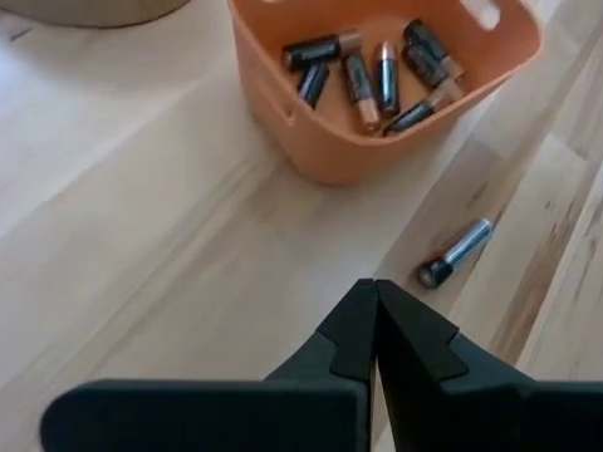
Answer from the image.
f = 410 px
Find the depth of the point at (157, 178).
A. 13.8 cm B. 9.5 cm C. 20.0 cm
C
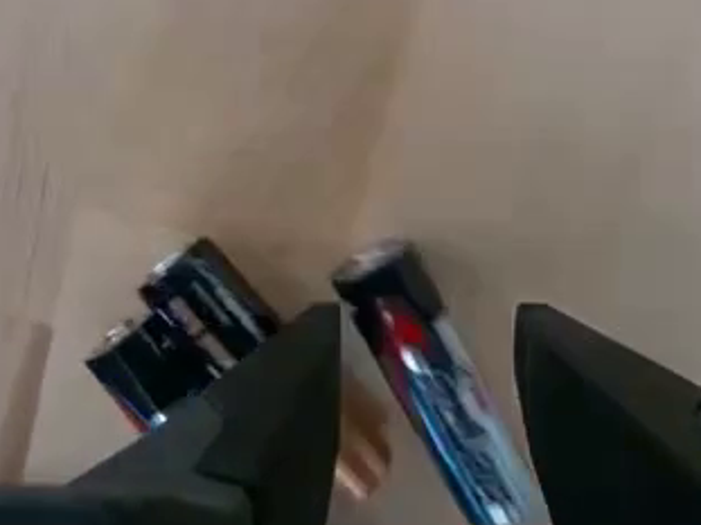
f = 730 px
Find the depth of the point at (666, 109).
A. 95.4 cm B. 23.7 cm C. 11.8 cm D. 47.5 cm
C
